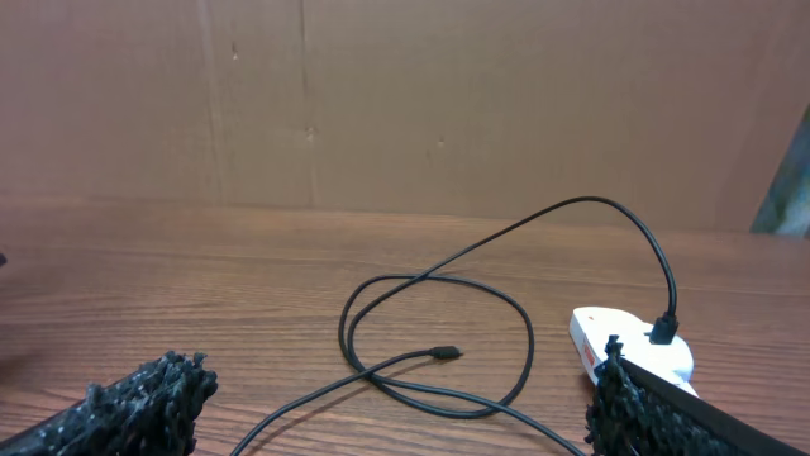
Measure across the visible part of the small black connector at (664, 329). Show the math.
True span ≈ 2.3 cm
Edges: (657, 344), (671, 315)
Apparent span = √((671 − 657)² + (344 − 315)²) = 32 px
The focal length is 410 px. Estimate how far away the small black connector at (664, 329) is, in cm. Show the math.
Distance from the camera = focal length × true span / apparent span = 410 × 2.3 / 32 = 29.5 cm
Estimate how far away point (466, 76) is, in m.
0.558
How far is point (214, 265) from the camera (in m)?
0.489
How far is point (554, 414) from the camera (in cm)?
30.7
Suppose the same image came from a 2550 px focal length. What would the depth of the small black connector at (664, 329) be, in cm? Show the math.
Distance from the camera = focal length × true span / apparent span = 2550 × 2.3 / 32 = 183.3 cm
